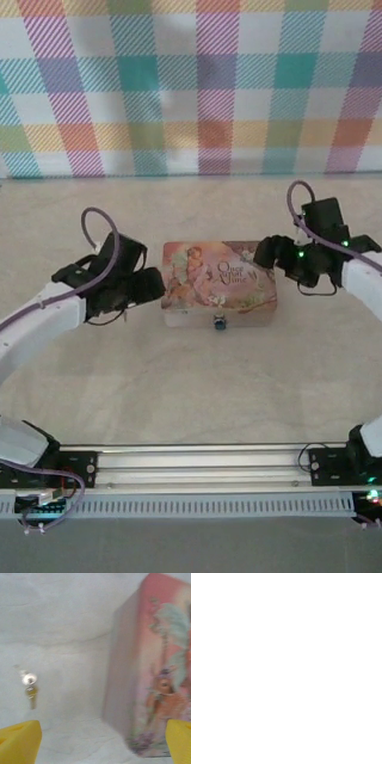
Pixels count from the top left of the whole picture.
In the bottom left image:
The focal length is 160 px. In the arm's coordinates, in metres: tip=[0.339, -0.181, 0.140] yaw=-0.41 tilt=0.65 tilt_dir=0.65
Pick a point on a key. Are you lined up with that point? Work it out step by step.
Key: pixel (30, 688)
Going straight down, the gripper lands at: (70, 705)
Gap right in the image ≈ -0.049 m
Gap up in the image ≈ 0.021 m
Image right, in the arm's axes = (cos(yaw), sin(yaw)) = (cos(-0.41), sin(-0.41)) = (0.917, -0.399)
Image up, in the arm's axes = (-sin(yaw), cos(yaw)) = (0.399, 0.917)
Move = gap right * image right + gap up * image up = -0.049 * (0.917, -0.399) + 0.021 * (0.399, 0.917) = (-0.037, 0.039) m
Goal = tip + move = (0.339, -0.181) + (-0.037, 0.039) = (0.302, -0.142) m
Distance to move = sqrt((-0.037)^2 + 0.039^2) = 0.054 m
Lined up (within 0.02 m)? 0.054 >= 0.02, so no
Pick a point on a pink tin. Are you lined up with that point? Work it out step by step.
Pink tin: pixel (168, 676)
Going straight down, the gripper lands at: (70, 705)
Gap right in the image ≈ 0.077 m
Gap up in the image ≈ 0.033 m
Image right, in the arm's axes = (cos(yaw), sin(yaw)) = (cos(-0.41), sin(-0.41)) = (0.917, -0.399)
Image up, in the arm's axes = (-sin(yaw), cos(yaw)) = (0.399, 0.917)
Move = gap right * image right + gap up * image up = 0.077 * (0.917, -0.399) + 0.033 * (0.399, 0.917) = (0.084, 0.000) m
Goal = tip + move = (0.339, -0.181) + (0.084, 0.000) = (0.423, -0.181) m
Distance to move = sqrt(0.084^2 + 0.000^2) = 0.084 m
Lined up (within 0.02 m)? 0.084 >= 0.02, so no
